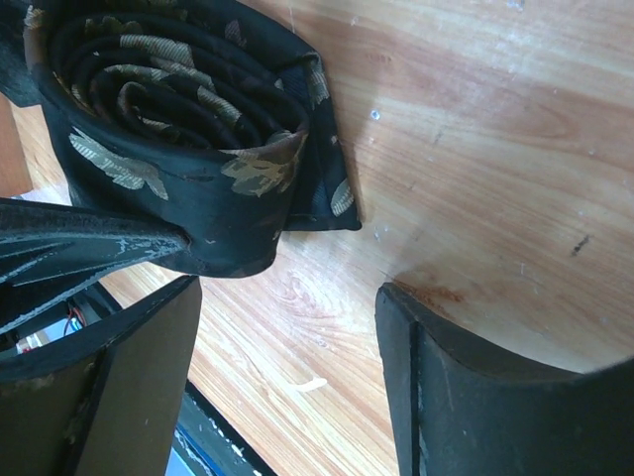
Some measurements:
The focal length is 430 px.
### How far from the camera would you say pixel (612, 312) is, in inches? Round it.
4 inches

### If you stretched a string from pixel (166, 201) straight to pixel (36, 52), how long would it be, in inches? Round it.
2 inches

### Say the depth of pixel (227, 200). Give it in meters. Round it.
0.13 meters

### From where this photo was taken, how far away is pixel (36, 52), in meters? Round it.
0.11 meters

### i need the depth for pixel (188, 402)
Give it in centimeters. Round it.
35 centimeters

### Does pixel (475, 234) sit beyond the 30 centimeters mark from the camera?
no

